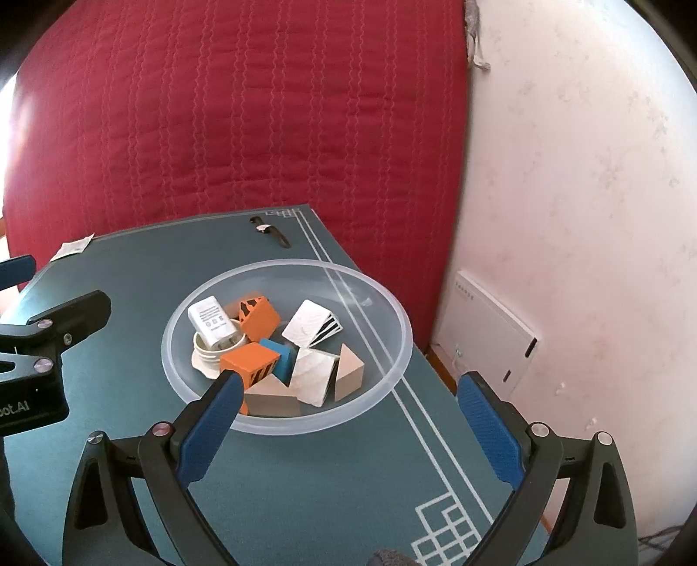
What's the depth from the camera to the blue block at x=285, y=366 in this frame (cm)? Around 20.2 cm.
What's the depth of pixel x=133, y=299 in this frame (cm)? Around 28.2 cm.
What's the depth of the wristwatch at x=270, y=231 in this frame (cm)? Around 48.6 cm.
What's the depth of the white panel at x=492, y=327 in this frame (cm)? Around 73.5 cm.
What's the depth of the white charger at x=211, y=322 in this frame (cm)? Around 20.3 cm.
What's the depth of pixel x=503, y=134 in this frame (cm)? Around 57.1 cm.
